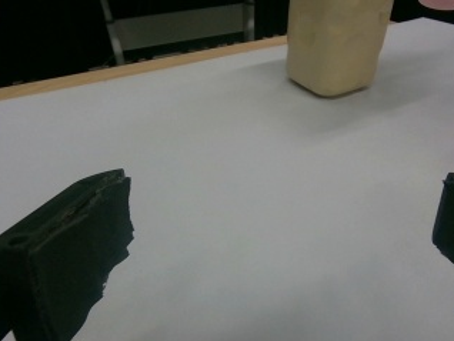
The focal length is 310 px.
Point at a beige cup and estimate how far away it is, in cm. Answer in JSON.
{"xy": [337, 27], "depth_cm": 28.6}
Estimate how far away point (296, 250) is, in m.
0.186
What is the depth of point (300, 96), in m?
0.343
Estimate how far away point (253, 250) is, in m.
0.186
